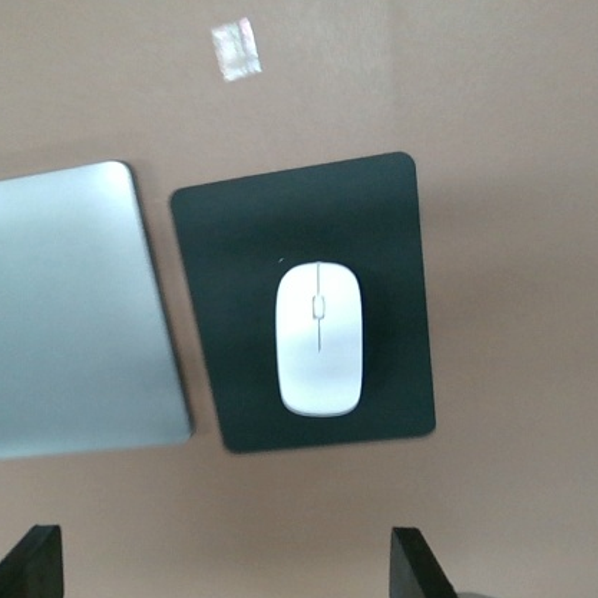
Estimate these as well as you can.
how much to move the arm left or right and up or down so it lines up with the white mouse at [320, 313]
Use cm. Just the number. Use signs: + is right and up.
[+4.9, +5.5]
how far in front of the tool tip is the white mouse at [320, 313], along the approach
Use cm. Just the number.
21.4
